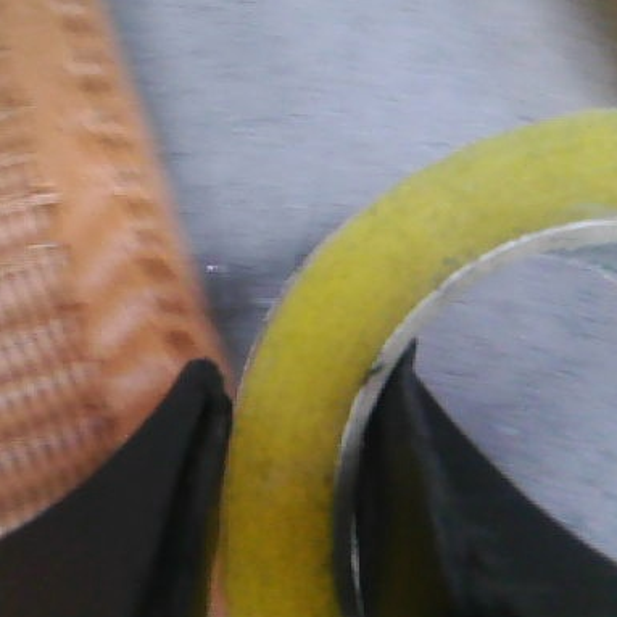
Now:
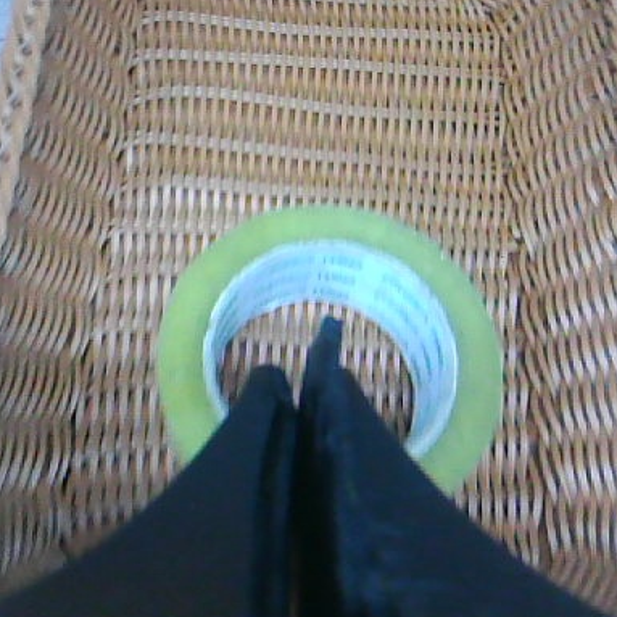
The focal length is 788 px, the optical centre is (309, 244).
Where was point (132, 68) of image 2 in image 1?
out of view
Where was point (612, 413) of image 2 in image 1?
hidden
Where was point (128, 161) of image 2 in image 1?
out of view
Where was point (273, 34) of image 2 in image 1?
out of view
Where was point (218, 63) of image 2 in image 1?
out of view
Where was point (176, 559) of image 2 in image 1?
on the gripper
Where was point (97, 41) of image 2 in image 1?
out of view
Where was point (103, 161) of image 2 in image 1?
out of view
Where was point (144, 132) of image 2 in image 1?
out of view
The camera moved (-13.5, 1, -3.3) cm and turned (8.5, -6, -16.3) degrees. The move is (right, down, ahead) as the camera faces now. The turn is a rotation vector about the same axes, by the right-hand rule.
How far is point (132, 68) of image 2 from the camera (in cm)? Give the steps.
Same point in image 1: out of view, so can't triangulate
Depth: about 35.3 cm
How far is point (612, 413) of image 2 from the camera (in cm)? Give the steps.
Same point in image 1: hidden, so can't triangulate
Depth: about 27.3 cm
